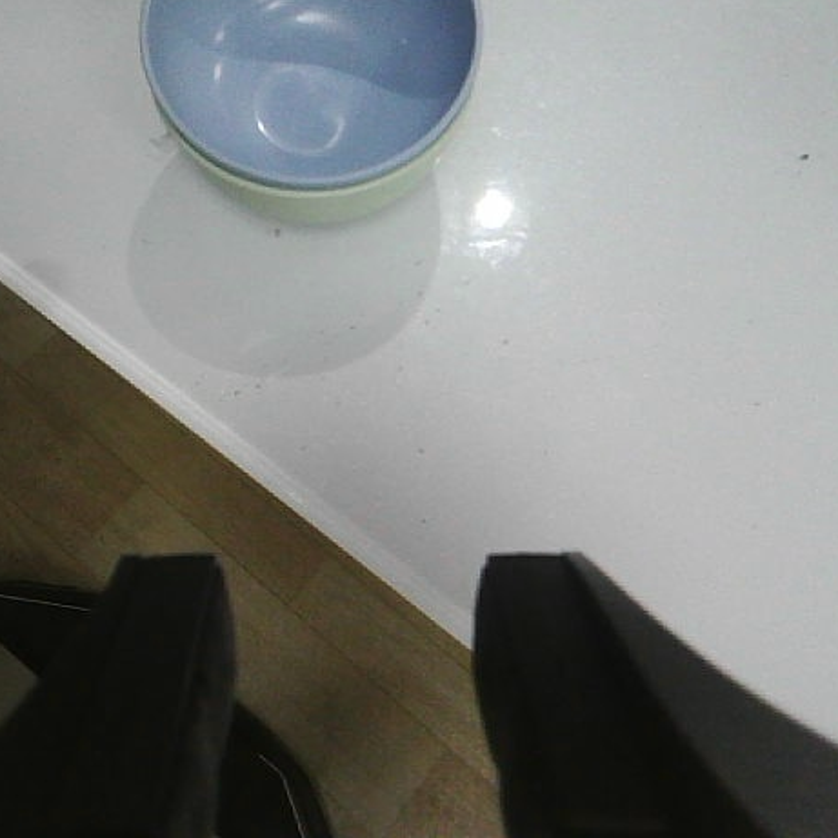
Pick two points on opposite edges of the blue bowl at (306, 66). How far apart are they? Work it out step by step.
True size ≈ 12.7 cm
Opposite edges: (149, 84), (469, 84)
Size in pixels = 469 - 149 = 320 px
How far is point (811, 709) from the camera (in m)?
0.33
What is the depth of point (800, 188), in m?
0.41
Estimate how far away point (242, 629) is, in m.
1.10
